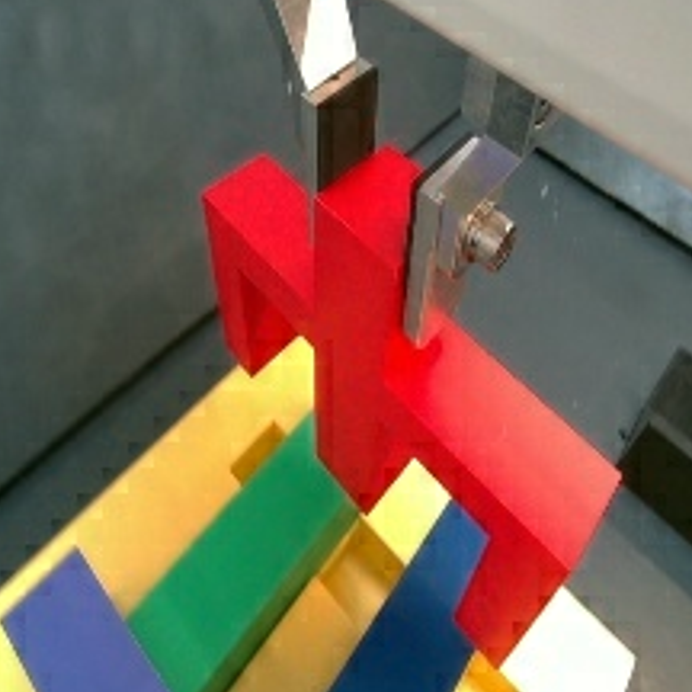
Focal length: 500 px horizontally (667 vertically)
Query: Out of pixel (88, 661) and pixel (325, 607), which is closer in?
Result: Pixel (88, 661)
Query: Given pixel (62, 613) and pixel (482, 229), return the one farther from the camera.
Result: Pixel (62, 613)
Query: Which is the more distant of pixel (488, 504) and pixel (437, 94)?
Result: Pixel (437, 94)
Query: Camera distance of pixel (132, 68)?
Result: 34.6 cm
